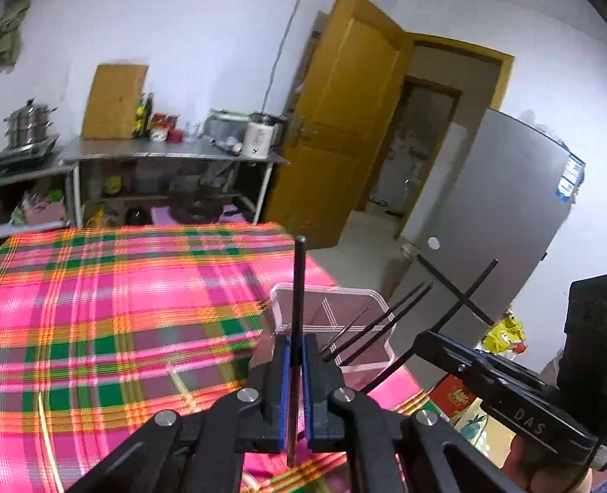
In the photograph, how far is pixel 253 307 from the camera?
445mm

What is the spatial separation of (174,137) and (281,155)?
0.633 metres

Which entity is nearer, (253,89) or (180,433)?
(180,433)

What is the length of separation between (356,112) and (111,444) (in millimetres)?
1923

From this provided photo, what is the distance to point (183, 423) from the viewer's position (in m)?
0.059

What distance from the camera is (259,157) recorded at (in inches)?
51.86

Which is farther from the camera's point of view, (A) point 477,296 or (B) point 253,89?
(B) point 253,89

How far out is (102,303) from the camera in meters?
0.326

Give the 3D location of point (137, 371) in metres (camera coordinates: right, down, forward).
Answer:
(-0.215, 0.157, 0.266)

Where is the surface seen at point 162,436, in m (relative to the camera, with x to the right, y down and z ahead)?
(-0.037, 0.049, 0.050)

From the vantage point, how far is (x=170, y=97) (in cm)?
122.0

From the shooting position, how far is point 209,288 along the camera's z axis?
0.447 m

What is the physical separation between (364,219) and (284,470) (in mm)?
3290

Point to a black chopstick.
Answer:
(299, 287)

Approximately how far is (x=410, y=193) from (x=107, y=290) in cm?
422.0

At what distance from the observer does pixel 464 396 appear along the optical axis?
1.030m

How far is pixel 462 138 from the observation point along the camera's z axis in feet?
7.479

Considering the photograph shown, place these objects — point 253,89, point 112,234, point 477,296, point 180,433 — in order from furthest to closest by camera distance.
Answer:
point 253,89, point 477,296, point 112,234, point 180,433

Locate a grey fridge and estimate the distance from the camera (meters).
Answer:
(501, 218), 0.826 meters

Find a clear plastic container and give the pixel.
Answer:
(328, 293)

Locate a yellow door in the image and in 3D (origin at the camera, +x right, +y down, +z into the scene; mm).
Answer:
(354, 118), at (350, -874, 1651)
